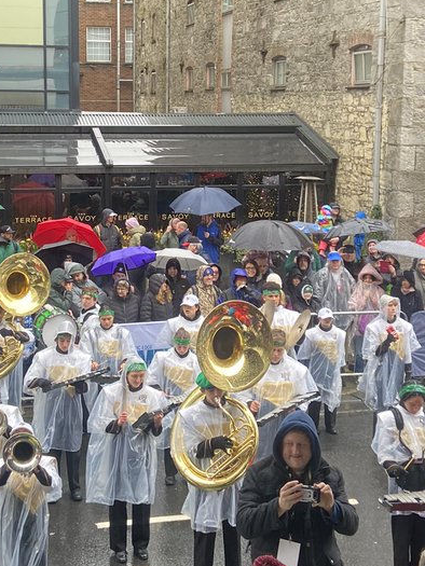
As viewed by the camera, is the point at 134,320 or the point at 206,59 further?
the point at 206,59

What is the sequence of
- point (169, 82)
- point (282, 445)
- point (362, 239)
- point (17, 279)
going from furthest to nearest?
1. point (169, 82)
2. point (362, 239)
3. point (17, 279)
4. point (282, 445)

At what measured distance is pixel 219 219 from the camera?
62.2ft

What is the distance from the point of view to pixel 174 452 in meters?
6.87

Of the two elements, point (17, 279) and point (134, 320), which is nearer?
point (17, 279)

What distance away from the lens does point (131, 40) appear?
131 feet

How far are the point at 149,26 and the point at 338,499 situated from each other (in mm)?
33593

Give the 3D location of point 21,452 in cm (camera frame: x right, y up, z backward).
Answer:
(-134, -117, -633)

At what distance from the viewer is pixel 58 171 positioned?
17.8 m

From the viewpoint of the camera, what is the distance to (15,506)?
6443 millimetres

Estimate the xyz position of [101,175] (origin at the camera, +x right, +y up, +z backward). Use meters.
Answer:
(-2.29, 2.24, -18.23)

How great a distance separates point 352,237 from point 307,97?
23.7 ft

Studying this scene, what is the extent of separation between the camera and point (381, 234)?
15198 millimetres

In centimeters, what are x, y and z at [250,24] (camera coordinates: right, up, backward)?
(110, 743, -2495)

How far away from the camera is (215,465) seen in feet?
21.9

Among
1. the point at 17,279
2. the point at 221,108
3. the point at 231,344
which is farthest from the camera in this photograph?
the point at 221,108

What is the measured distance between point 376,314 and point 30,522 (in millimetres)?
6406

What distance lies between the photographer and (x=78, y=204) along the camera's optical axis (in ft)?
60.2

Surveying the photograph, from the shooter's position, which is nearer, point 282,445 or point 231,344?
point 282,445

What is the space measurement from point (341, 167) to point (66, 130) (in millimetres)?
6126

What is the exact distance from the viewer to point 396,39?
16905 mm

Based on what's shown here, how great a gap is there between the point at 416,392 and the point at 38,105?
1536cm

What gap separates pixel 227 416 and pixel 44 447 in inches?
109
